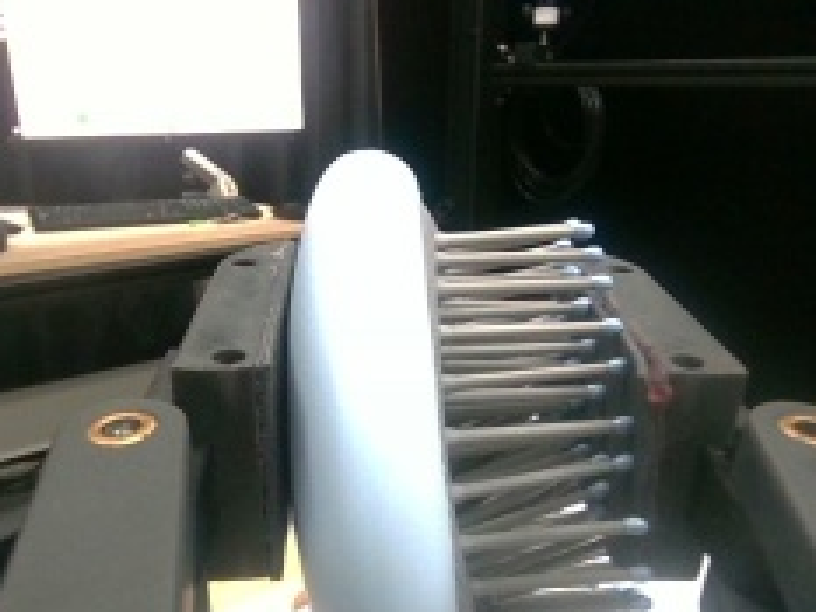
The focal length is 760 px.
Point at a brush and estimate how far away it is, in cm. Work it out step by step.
Location: (460, 368)
Edge pixels: (292, 469), (628, 460)
Span in the image = √((628 - 292)² + (469 - 460)²) = 336 px
Physical span ≈ 4.0 cm
Distance from the camera = focal length · physical span / span in the image = 760 · 4.0 / 336 = 9.0 cm
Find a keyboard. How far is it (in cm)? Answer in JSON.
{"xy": [131, 211], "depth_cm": 151.4}
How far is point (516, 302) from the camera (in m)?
0.108
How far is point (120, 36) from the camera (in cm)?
149.9
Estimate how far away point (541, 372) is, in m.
0.096
